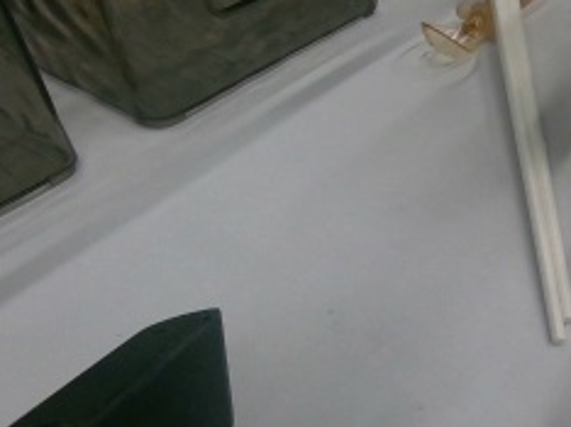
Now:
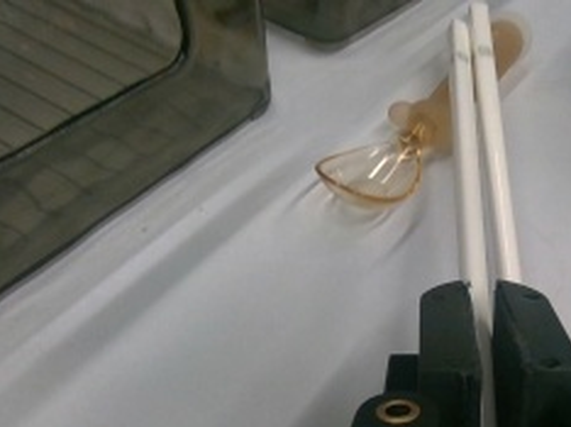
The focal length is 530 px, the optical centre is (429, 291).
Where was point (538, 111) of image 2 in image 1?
[551, 22]
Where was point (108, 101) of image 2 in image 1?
out of view
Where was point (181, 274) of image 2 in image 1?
[337, 82]
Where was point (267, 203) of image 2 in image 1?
[381, 55]
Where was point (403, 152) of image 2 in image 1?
[464, 35]
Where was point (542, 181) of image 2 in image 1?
[554, 55]
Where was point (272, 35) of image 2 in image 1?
out of view
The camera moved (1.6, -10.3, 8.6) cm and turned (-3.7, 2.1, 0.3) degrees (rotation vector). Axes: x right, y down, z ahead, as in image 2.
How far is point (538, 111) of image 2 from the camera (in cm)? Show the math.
Match in image 1: (551, 22)
Lens distortion: small
With the camera's turn undone = (551, 22) rotated by (3.7, -2.1, -0.3) degrees = (533, -21)
Disparity in y = -21 − 111 = -132 px
Pixels from centre = -21 − 291 = -312 px
Depth = (focal length × move down − pixels from centre × move ahead) / disparity = (530 × (-10.3) − (-312) × 8.6) / (-132) = (-5459 − (-2683.2)) / (-132) = -2775.8 / (-132) = 21.0 cm
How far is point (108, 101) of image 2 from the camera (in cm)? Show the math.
Match in image 1: out of view, so can't triangulate
Depth ≈ 12.8 cm
